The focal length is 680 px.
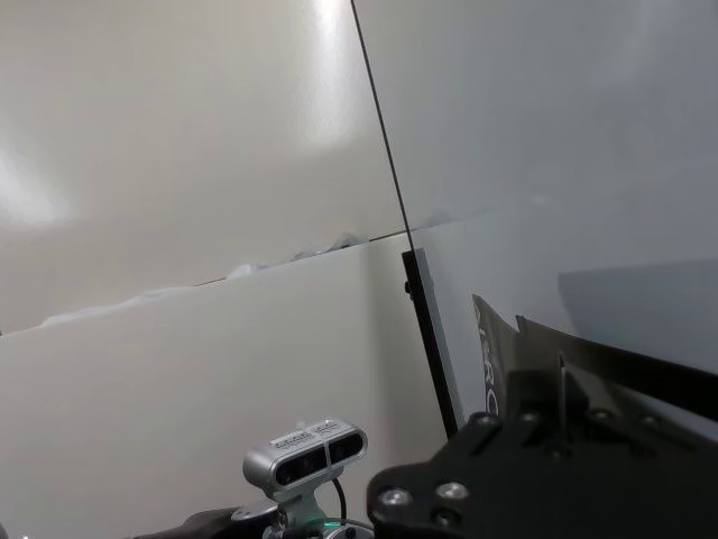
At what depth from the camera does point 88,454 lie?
109.7 centimetres

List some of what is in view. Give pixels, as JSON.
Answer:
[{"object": "poster", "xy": [628, 364]}]

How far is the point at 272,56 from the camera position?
1.329 meters

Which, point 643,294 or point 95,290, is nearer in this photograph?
point 643,294

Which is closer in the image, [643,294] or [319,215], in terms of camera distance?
[643,294]

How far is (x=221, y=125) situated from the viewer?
1.313 meters

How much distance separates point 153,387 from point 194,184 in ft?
1.324

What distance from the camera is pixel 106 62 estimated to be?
4.425 ft

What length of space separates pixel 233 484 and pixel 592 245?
0.920 metres

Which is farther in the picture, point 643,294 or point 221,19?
point 221,19

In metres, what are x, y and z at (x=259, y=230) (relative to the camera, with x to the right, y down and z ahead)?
(-0.205, -0.090, 1.275)

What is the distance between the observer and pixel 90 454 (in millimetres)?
1097

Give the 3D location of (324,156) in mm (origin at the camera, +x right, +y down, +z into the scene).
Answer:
(-84, -231, 1288)

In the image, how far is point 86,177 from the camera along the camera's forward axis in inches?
51.89

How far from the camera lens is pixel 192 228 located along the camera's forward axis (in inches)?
50.64

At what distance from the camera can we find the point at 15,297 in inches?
51.05

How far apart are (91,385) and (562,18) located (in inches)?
40.98

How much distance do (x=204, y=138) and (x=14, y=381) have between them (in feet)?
1.787
